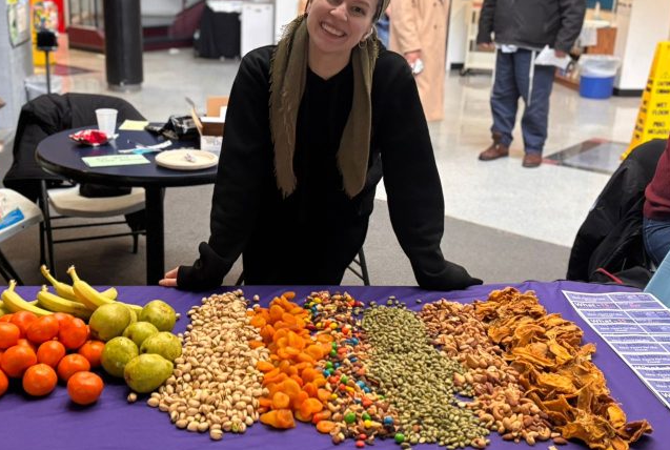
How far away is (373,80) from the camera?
2.11 meters

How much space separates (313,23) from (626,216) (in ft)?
5.47

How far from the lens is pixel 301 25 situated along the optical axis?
6.80 ft

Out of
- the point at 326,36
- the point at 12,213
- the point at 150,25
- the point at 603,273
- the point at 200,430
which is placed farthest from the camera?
the point at 150,25

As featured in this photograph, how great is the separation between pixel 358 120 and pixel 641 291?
38.1 inches

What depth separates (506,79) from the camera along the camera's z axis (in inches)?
259

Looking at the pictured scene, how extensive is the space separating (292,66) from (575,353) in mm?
977

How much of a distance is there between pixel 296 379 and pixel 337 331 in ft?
0.89

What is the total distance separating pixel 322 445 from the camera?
1502 mm

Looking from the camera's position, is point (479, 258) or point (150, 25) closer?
point (479, 258)

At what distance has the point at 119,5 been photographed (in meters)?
8.88

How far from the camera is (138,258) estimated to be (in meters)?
4.30

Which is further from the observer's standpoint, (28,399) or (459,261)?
(459,261)

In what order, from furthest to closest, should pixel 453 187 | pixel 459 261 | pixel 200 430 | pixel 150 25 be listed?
pixel 150 25, pixel 453 187, pixel 459 261, pixel 200 430

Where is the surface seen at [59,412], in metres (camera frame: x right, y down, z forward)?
(-0.55, 0.37, 1.54)

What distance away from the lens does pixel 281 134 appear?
82.3 inches

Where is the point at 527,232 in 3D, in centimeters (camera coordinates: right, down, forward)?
(117, 5, 496)

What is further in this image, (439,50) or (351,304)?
(439,50)

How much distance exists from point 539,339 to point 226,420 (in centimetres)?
77

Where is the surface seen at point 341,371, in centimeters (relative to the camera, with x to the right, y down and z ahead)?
(1, 32, 171)

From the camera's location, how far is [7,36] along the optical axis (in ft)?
21.2

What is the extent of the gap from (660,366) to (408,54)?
5396 millimetres

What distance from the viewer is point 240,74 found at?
2.11 meters
